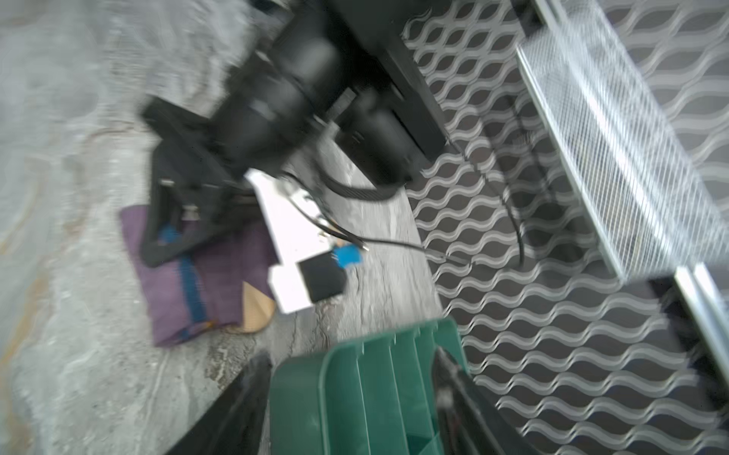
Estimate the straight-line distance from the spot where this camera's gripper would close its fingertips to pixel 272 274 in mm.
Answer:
88

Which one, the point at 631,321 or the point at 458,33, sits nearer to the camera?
the point at 631,321

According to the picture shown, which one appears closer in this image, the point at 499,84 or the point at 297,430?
the point at 297,430

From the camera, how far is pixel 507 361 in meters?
0.56

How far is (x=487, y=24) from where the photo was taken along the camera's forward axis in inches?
23.42

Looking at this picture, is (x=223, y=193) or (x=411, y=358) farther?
(x=411, y=358)

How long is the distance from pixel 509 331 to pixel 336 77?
61.9 cm

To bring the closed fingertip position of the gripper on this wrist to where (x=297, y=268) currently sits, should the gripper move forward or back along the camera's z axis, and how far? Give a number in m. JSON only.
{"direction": "forward", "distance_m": 0.069}

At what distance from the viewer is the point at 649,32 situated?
44.4 centimetres

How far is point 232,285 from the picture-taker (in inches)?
9.22

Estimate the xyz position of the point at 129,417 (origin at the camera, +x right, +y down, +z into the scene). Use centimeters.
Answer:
(-14.2, 11.8, 16.3)

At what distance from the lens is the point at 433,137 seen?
0.17 meters

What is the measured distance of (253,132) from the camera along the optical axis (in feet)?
0.49

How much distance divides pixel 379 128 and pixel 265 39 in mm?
82

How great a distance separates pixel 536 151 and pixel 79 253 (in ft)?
2.30

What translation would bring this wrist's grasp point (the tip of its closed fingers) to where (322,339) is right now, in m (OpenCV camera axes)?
(-0.033, 0.080, 0.206)

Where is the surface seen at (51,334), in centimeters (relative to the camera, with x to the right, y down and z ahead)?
(-17.7, 6.3, 15.0)

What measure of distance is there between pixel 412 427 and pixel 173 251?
1.030 feet

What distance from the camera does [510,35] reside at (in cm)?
56.8

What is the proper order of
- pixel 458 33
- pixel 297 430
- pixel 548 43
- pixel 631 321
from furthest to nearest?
1. pixel 458 33
2. pixel 631 321
3. pixel 548 43
4. pixel 297 430

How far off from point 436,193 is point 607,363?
447mm

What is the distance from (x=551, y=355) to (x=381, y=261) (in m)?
0.41

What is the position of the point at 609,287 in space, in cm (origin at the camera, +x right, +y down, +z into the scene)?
(47.7, 11.6, 47.1)

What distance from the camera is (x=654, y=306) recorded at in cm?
43.8

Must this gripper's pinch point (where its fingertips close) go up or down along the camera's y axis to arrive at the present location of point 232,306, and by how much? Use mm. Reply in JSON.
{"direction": "down", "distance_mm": 21}

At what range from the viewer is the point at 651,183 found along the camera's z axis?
363mm

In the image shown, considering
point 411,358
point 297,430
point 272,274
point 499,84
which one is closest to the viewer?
point 272,274
